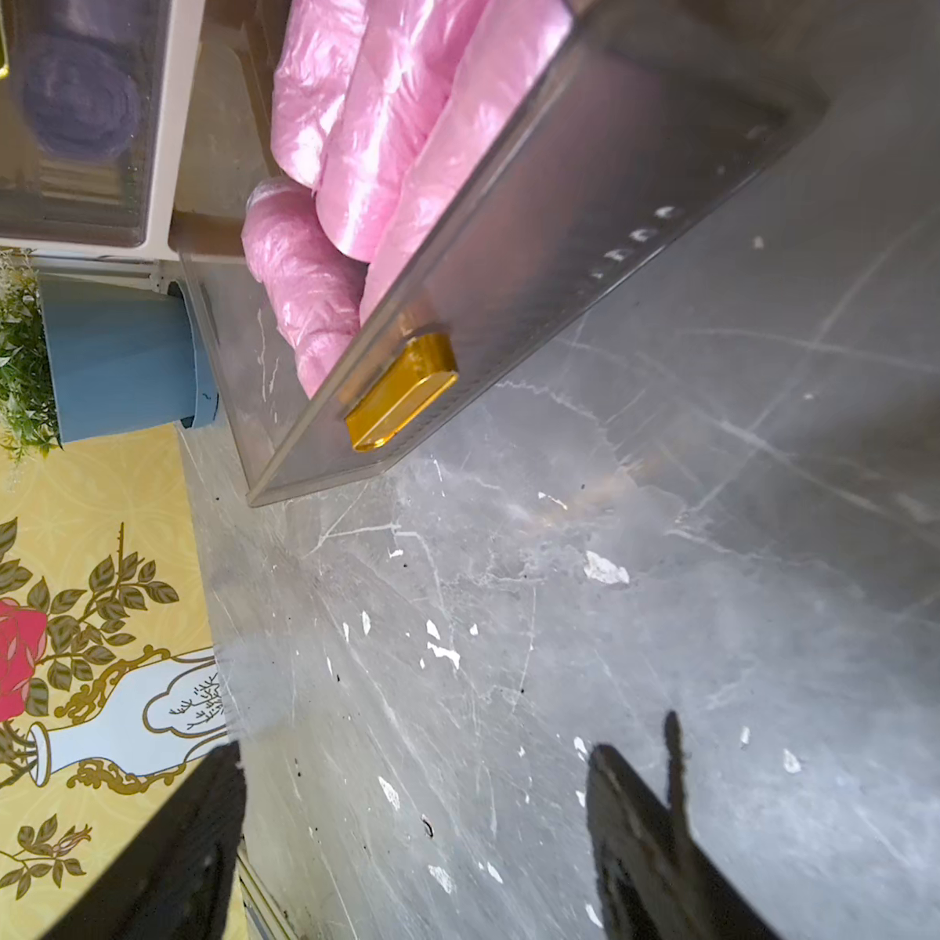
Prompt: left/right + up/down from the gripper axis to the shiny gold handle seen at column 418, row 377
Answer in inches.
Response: It's 0.2 inches to the right and 1.9 inches up in the gripper's frame.

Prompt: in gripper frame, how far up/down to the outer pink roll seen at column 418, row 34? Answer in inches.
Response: The gripper's vertical error to the outer pink roll seen at column 418, row 34, expressed in its own frame, is 4.7 inches up.

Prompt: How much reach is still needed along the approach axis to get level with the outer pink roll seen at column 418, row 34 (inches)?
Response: That'd be 3.6 inches.

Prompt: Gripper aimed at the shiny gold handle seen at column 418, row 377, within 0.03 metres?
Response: No.

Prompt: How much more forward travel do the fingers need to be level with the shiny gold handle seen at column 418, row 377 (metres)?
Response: Still 0.064 metres.

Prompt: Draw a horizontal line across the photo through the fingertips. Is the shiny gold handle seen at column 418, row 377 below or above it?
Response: The shiny gold handle seen at column 418, row 377 appears above the fingertips in the photo.

